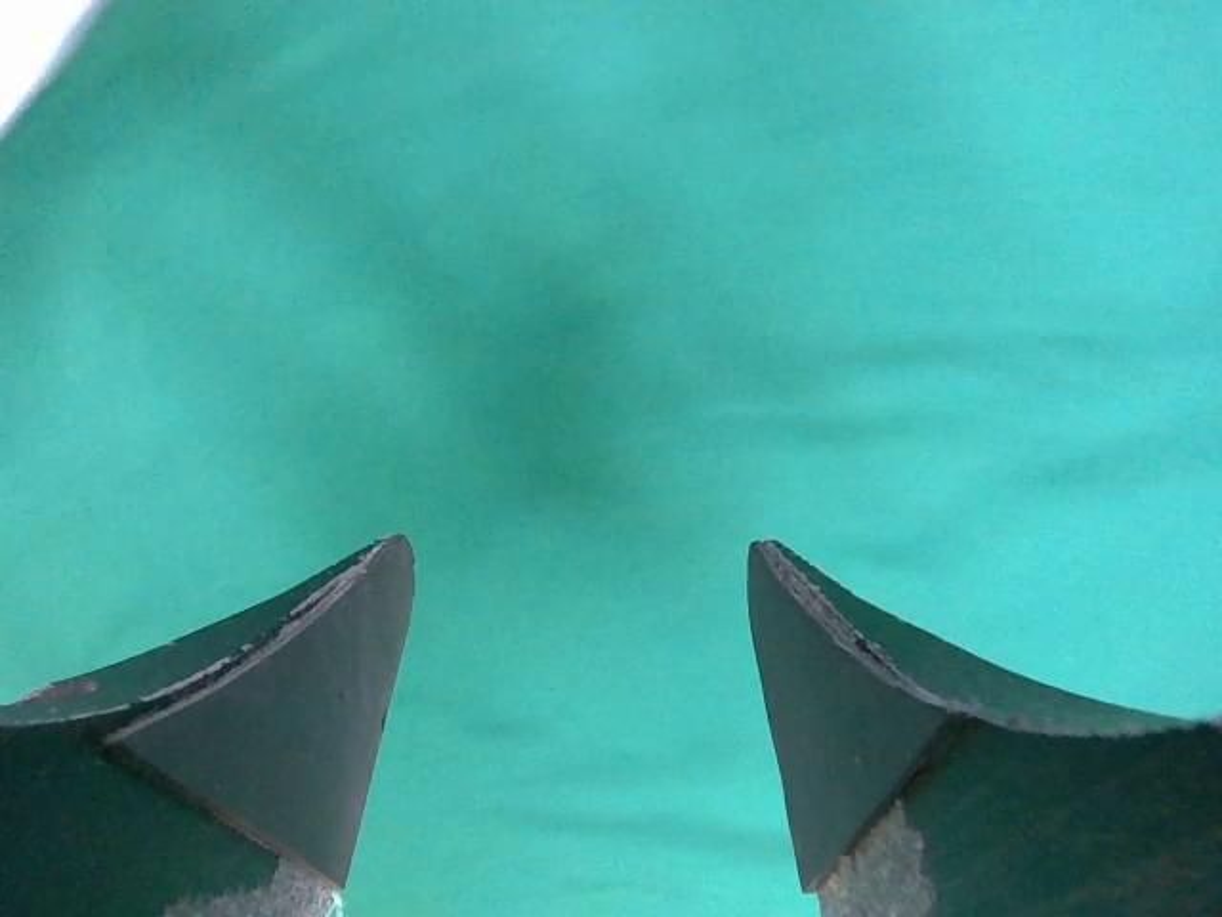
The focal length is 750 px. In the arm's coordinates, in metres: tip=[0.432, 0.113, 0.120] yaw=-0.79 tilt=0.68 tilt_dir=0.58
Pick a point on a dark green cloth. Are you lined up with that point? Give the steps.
Dark green cloth: pixel (592, 297)
Going straight down, the gripper lands at: (545, 450)
Offset right in the image ≈ 0.016 m
Offset up in the image ≈ 0.050 m
Image right, in the arm's axes = (cos(yaw), sin(yaw)) = (cos(-0.79), sin(-0.79)) = (0.704, -0.710)
Image up, in the arm's axes = (-sin(yaw), cos(yaw)) = (0.710, 0.704)
Move = offset right × image right + offset up × image up = 0.016 × (0.704, -0.710) + 0.050 × (0.710, 0.704) = (0.047, 0.024) m
New position = tip + move = (0.432, 0.113) + (0.047, 0.024) = (0.479, 0.137) m
Length of the move = √(0.047² + 0.024²) = 0.053 m
Lined up (within 0.02 m)? 0.053 ≥ 0.02, so no
